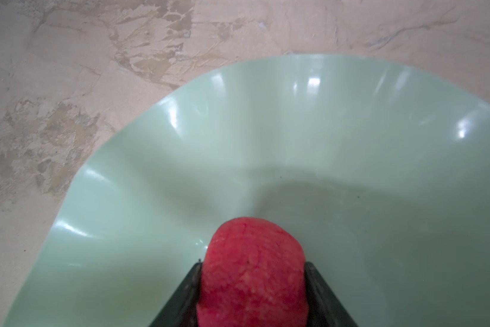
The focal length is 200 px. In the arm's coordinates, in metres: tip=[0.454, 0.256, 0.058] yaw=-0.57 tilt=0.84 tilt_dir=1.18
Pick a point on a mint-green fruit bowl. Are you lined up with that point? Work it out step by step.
Mint-green fruit bowl: pixel (346, 148)
Going straight down, the gripper lands at: (251, 277)
Offset right in the picture ≈ 0.052 m
Offset up in the picture ≈ 0.058 m
Picture right, in the arm's axes = (cos(yaw), sin(yaw)) = (cos(-0.57), sin(-0.57)) = (0.842, -0.540)
Picture up, in the arm's axes = (-sin(yaw), cos(yaw)) = (0.540, 0.842)
Move = offset right × picture right + offset up × picture up = 0.052 × (0.842, -0.540) + 0.058 × (0.540, 0.842) = (0.075, 0.021) m
Goal = tip + move = (0.454, 0.256) + (0.075, 0.021) = (0.529, 0.277) m
Distance to move = √(0.075² + 0.021²) = 0.078 m
Lined up (within 0.02 m)? 0.078 ≥ 0.02, so no
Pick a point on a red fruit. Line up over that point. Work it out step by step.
Red fruit: pixel (251, 305)
Going straight down, the gripper lands at: (251, 277)
Offset right in the picture ≈ 0.005 m
Offset up in the picture ≈ -0.005 m
Picture right, in the arm's axes = (cos(yaw), sin(yaw)) = (cos(-0.57), sin(-0.57)) = (0.842, -0.540)
Picture up, in the arm's axes = (-sin(yaw), cos(yaw)) = (0.540, 0.842)
Move = offset right × picture right + offset up × picture up = 0.005 × (0.842, -0.540) + (-0.005) × (0.540, 0.842) = (0.002, -0.007) m
Goal = tip + move = (0.454, 0.256) + (0.002, -0.007) = (0.456, 0.249) m
Distance to move = √(0.002² + (-0.007)²) = 0.007 m
Lined up before moving (within 0.02 m)? 0.007 < 0.02, so yes
